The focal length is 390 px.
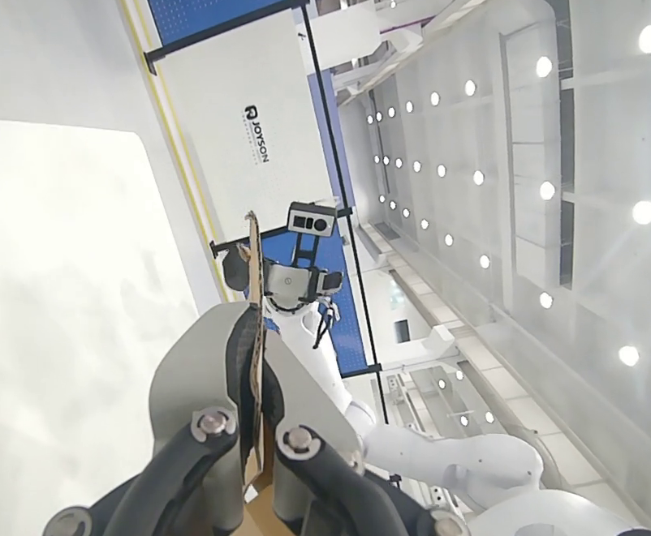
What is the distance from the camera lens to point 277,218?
318.8 cm

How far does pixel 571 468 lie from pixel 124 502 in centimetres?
618.7

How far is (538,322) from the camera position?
5623 millimetres

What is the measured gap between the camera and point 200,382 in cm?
9.6

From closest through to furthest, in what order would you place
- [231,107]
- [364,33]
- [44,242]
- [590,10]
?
[44,242]
[231,107]
[590,10]
[364,33]

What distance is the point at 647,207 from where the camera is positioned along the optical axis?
402.0cm

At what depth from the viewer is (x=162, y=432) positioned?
0.275ft

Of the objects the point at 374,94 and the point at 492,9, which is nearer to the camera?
the point at 492,9

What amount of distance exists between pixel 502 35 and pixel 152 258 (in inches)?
239.04

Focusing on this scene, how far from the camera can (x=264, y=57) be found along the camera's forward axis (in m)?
2.846

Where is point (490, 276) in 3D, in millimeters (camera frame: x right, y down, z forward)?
(2531, 161, 6494)

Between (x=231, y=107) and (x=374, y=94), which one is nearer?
(x=231, y=107)

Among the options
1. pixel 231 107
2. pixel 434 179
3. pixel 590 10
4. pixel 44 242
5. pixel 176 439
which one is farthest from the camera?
pixel 434 179

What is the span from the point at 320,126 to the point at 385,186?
5165 millimetres

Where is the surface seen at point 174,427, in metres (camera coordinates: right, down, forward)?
(-0.036, 0.038, 0.085)

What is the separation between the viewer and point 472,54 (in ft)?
19.658

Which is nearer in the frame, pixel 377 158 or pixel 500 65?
pixel 500 65

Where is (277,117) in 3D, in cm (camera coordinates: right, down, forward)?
(-35.1, -106.7, 294.8)

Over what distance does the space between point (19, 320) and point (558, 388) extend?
6184 mm

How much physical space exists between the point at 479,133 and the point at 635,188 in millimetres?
2430

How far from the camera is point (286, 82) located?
2894 mm

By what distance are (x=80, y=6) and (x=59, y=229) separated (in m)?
2.288

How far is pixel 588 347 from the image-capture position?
15.943ft
